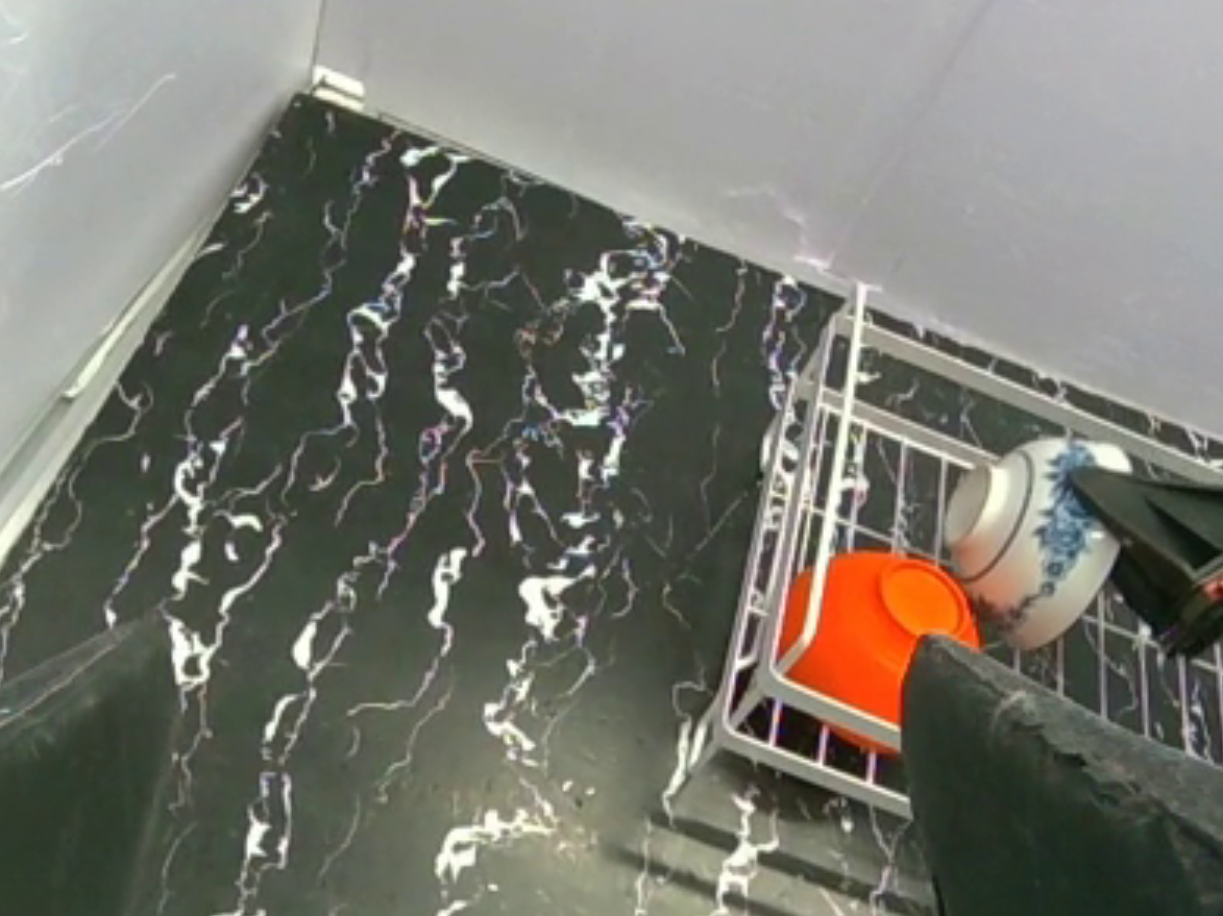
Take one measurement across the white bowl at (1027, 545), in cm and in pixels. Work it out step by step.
Physical size ≈ 10.3 cm
Edges: (1018, 645), (1042, 443)
Size in pixels = √((1042 - 1018)² + (645 - 443)²) = 203 px
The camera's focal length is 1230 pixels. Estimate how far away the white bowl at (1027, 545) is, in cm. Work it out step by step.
Distance = focal length · physical size / size in pixels = 1230 · 10.3 / 203 = 62.4 cm
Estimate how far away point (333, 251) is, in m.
0.773
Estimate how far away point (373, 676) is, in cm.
60.4
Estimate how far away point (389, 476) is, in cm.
68.0
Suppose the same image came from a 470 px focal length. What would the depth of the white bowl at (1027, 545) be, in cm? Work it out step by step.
Distance = focal length · physical size / size in pixels = 470 · 10.3 / 203 = 23.8 cm
